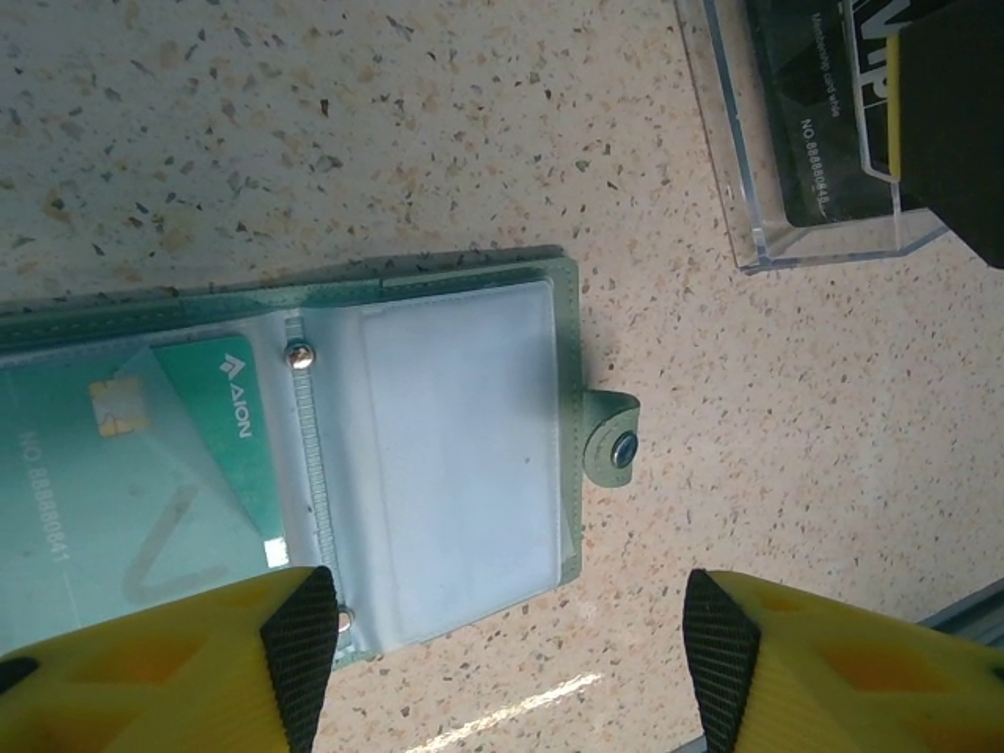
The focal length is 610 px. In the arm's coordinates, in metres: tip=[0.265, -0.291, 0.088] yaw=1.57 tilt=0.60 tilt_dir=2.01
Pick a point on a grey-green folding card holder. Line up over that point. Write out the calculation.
Grey-green folding card holder: at (396, 432)
Going straight down, the gripper lands at: (368, 463)
Error right in the picture: about 0.007 m
Error up in the picture: about 0.007 m
Picture right, in the arm's axes = (cos(yaw), sin(yaw)) = (cos(1.57), sin(1.57)) = (0.001, 1.000)
Picture up, in the arm's axes = (-sin(yaw), cos(yaw)) = (-1.000, 0.001)
Move = error right * picture right + error up * picture up = 0.007 * (0.001, 1.000) + 0.007 * (-1.000, 0.001) = (-0.007, 0.007) m
New position = tip + move = (0.265, -0.291) + (-0.007, 0.007) = (0.258, -0.284) m
Length of the move = sqrt((-0.007)^2 + 0.007^2) = 0.010 m
Lined up to begin with (within 0.02 m)? 0.010 < 0.02, so yes
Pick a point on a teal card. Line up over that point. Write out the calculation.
Teal card: at (141, 502)
Going straight down, the gripper lands at: (368, 463)
Error right in the picture: about -0.048 m
Error up in the picture: about 0.001 m
Picture right, in the arm's axes = (cos(yaw), sin(yaw)) = (cos(1.57), sin(1.57)) = (0.001, 1.000)
Picture up, in the arm's axes = (-sin(yaw), cos(yaw)) = (-1.000, 0.001)
Move = error right * picture right + error up * picture up = -0.048 * (0.001, 1.000) + 0.001 * (-1.000, 0.001) = (-0.001, -0.048) m
New position = tip + move = (0.265, -0.291) + (-0.001, -0.048) = (0.264, -0.339) m
Length of the move = sqrt((-0.001)^2 + (-0.048)^2) = 0.048 m
Lined up to begin with (within 0.02 m)? 0.048 >= 0.02, so no
